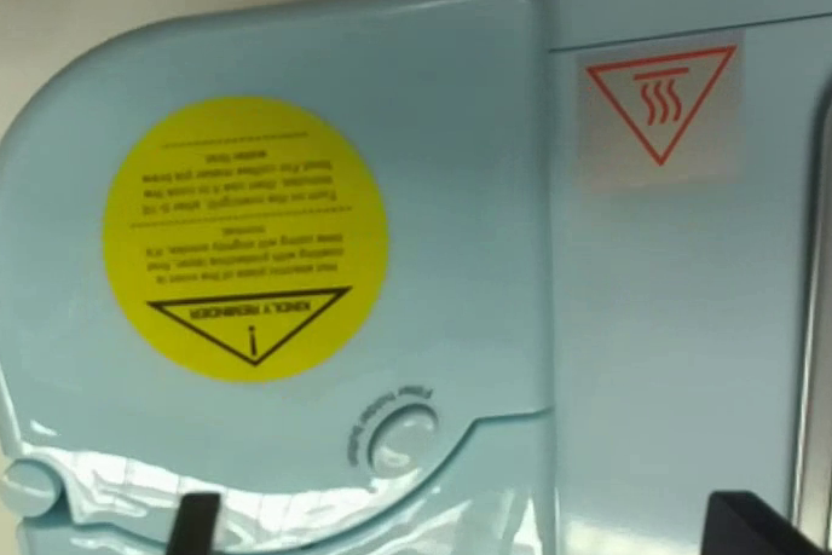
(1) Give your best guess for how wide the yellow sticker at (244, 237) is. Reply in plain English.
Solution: Roughly 0.064 metres.
